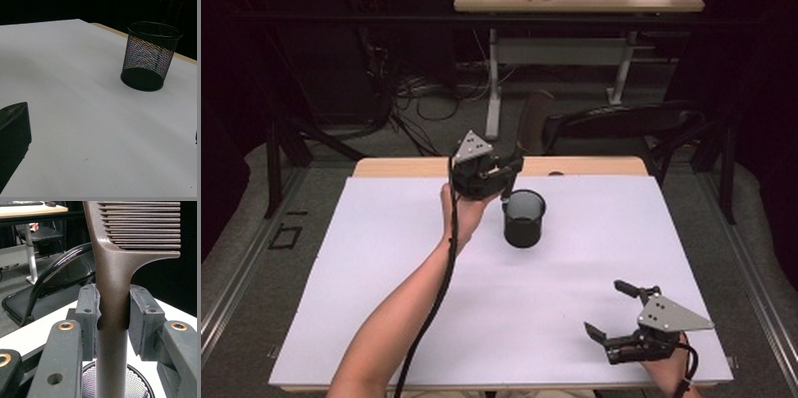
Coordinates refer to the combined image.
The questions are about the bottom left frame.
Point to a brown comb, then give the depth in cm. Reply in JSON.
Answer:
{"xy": [112, 283], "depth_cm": 9.7}

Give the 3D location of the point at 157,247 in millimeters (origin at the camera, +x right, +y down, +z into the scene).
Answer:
(32, -28, 96)

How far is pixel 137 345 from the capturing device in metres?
0.09

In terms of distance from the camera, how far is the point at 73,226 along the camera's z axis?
1.29 m

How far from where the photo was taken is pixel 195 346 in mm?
61

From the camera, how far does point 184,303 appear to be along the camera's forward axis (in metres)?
1.16

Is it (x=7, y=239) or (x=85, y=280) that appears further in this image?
(x=7, y=239)

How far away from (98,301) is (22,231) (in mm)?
1989

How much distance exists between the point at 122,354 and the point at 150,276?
1266 millimetres

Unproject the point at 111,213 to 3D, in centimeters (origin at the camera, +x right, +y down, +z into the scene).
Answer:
(0.7, -4.5, 9.3)

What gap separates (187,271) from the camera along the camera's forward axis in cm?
107.3

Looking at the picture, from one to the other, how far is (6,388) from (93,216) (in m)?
0.09

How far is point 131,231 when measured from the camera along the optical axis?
0.313 feet

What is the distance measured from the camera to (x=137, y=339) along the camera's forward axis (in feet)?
0.28

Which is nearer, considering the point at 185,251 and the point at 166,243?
the point at 166,243

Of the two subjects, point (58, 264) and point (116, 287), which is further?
point (58, 264)

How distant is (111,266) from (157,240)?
2.8 centimetres

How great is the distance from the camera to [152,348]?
82 millimetres
